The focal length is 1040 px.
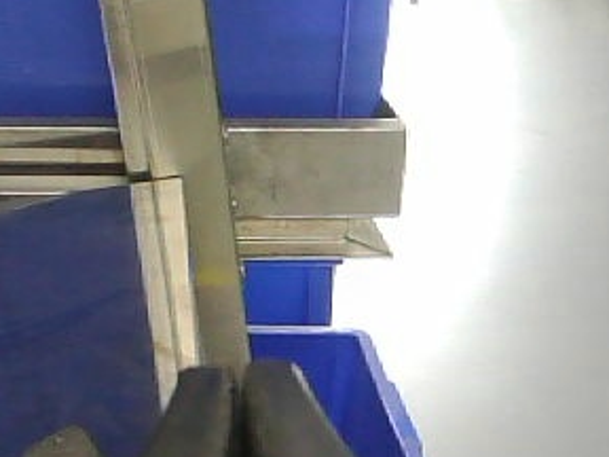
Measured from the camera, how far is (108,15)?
2.056ft

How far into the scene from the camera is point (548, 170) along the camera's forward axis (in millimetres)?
3074

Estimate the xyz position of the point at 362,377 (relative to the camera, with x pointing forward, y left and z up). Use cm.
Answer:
(129.0, -7.0, -18.1)

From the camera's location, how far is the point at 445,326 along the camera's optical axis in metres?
2.329

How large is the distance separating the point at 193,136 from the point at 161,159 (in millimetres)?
26

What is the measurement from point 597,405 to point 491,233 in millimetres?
753

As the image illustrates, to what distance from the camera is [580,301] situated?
2.392 m

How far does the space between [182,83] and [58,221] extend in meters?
0.116

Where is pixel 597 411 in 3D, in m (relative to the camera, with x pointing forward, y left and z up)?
(2.027, -0.546, -0.341)

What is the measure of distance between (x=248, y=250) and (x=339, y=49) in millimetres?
163

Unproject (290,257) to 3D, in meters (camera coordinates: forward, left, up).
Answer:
(0.795, 0.010, -0.022)

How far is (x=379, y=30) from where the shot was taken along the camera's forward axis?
765 mm

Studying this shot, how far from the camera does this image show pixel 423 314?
2.390 m

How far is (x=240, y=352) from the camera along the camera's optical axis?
0.629 metres

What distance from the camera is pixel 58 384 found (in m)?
0.455

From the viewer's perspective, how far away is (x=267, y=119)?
2.432ft
